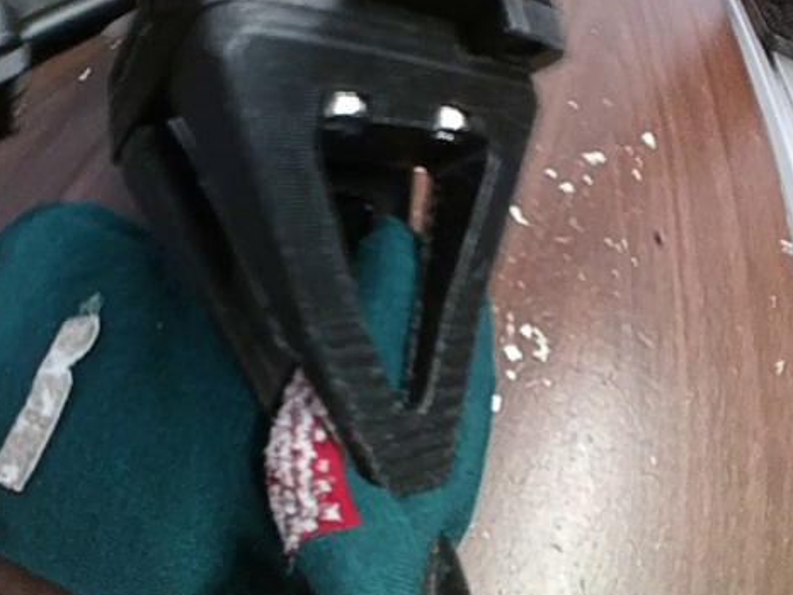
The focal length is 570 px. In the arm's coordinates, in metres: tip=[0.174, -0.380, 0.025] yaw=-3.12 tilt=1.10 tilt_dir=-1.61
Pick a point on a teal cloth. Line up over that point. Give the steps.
Teal cloth: at (142, 509)
Where the gripper would land: (370, 572)
Offset right in the image ≈ -0.047 m
Offset up in the image ≈ 0.008 m
Image right, in the arm's axes = (cos(yaw), sin(yaw)) = (cos(-3.12), sin(-3.12)) = (-1.000, -0.022)
Image up, in the arm's axes = (-sin(yaw), cos(yaw)) = (0.022, -1.000)
Move = offset right × image right + offset up × image up = -0.047 × (-1.000, -0.022) + 0.008 × (0.022, -1.000) = (0.047, -0.007) m
Goal = tip + move = (0.174, -0.380) + (0.047, -0.007) = (0.221, -0.387) m
Distance to move = √(0.047² + (-0.007)²) = 0.048 m
Lined up to begin with (within 0.02 m)? 0.048 ≥ 0.02, so no
